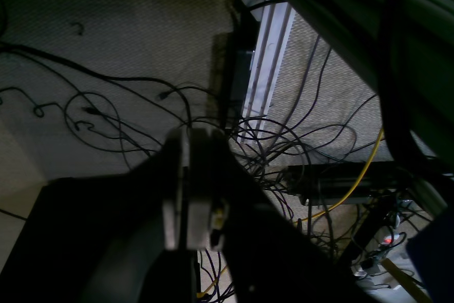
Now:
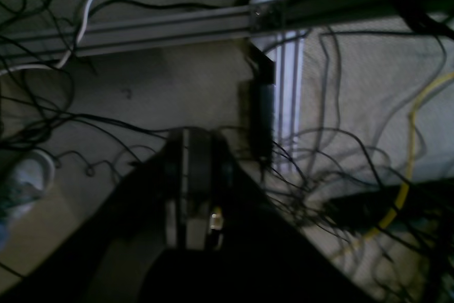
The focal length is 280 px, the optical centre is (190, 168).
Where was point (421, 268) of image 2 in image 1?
[353, 228]
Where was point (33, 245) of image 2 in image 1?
out of view
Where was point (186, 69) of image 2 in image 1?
[152, 9]
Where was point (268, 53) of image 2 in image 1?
[253, 11]
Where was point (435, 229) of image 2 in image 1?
[374, 202]
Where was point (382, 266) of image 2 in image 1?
[320, 223]
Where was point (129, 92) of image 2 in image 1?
[80, 27]
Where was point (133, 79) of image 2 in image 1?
[85, 11]
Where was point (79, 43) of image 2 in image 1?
out of view
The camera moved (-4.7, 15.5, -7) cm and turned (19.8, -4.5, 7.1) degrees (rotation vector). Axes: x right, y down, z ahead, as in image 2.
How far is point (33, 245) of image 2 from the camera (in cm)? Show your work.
Match in image 1: out of view, so can't triangulate
Estimated depth ≈ 97.7 cm
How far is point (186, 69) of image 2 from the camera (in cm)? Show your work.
Match in image 1: (152, 9)
Lens distortion: small
Without the rotation = (152, 9) rotated by (-19.8, 4.5, -7.1) degrees = (166, 124)
Disparity in y = 124 - 69 = 55 px
Pixels from centre = 124 - 168 = -44 px
Depth = (focal length · move down - pixels from centre · move ahead) / disparity = (280 · 15.5 - (-44) · (-7)) / 55 = (4340 - 308) / 55 = 4032 / 55 = 73.3 cm
